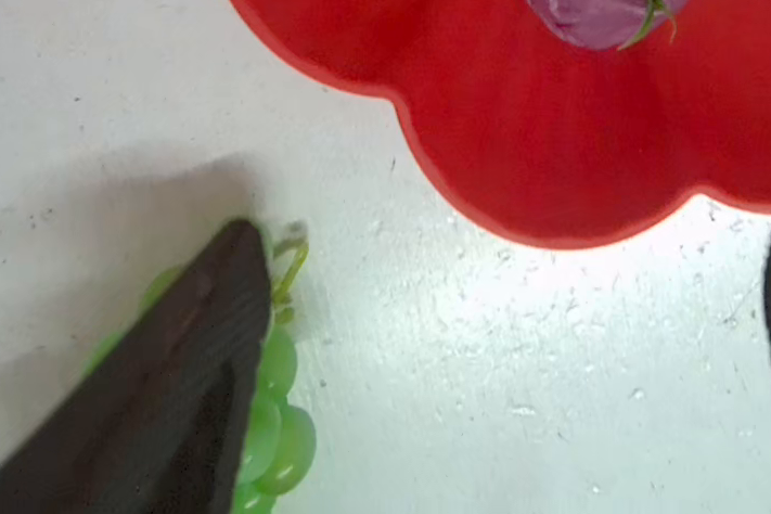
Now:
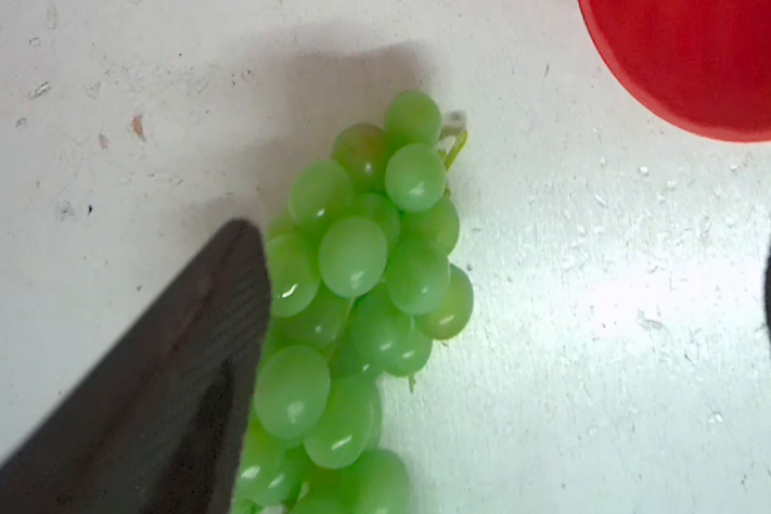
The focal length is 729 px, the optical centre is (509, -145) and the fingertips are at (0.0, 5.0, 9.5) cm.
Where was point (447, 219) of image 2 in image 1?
[282, 354]
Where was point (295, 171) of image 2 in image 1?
[115, 311]
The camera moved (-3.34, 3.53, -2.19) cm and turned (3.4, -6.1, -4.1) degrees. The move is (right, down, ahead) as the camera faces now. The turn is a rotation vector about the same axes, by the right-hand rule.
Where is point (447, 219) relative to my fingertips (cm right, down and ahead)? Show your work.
In image 1: (282, 354)
Lens distortion: small
With the camera's turn undone = (282, 354) rotated by (-3.4, 6.1, 4.1) degrees = (320, 388)
Shift in y = 388 - 219 = 169 px
Pixels from centre = 388 - (-145) = 533 px
Depth = (focal length * move down - pixels from centre * move ahead) / shift = (729 * 3.53 - 533 * (-2.19)) / 169 = (2573.37 - (-1167.27)) / 169 = 3740.64 / 169 = 22.1 cm
Right of the camera: about -1.9 cm
Down from the camera: about 10.3 cm
Offset = (right, down, depth) - fingertips = (-1.9, 10.3, 22.1) - (0.0, 5.0, 9.5) = (-1.9, 5.3, 12.6) cm
Would closing now pinch that exact spot? no
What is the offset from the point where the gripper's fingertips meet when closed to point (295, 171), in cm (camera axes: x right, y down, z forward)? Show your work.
In image 1: (115, 311)
Lens distortion: small
With the camera's turn undone = (115, 311) rotated by (-3.4, 6.1, 4.1) degrees = (166, 320)
Shift in y = 320 - 171 = 149 px
Pixels from centre = 320 - (-145) = 465 px
Depth = (focal length * move down - pixels from centre * move ahead) / shift = (729 * 3.53 - 465 * (-2.19)) / 149 = (2573.37 - (-1018.35)) / 149 = 3591.72 / 149 = 24.1 cm
Right of the camera: about -7.1 cm
Down from the camera: about 9.8 cm
Offset = (right, down, depth) - fingertips = (-7.1, 9.8, 24.1) - (0.0, 5.0, 9.5) = (-7.1, 4.8, 14.6) cm
Would closing now pinch that exact spot? no
